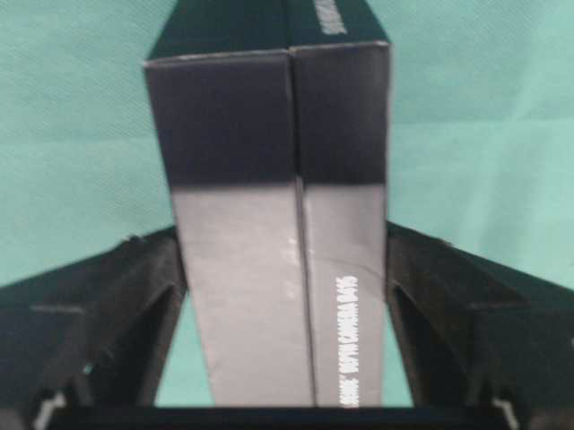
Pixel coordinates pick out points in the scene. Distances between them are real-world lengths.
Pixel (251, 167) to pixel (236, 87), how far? ~2 cm
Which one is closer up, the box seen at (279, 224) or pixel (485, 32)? the box seen at (279, 224)
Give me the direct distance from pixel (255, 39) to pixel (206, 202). ~3 cm
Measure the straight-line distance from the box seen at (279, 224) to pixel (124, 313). ~4 cm
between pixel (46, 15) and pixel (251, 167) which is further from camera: pixel (46, 15)
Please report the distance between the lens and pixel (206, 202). ~12 cm
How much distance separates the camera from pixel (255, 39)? ~11 cm
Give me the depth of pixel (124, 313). ~11 cm
